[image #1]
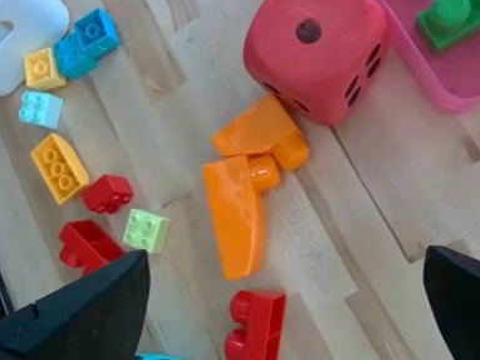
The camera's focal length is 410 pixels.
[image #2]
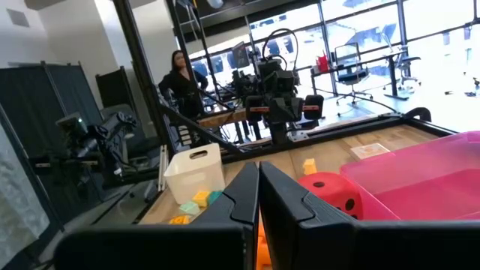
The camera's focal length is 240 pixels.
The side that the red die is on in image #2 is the right.
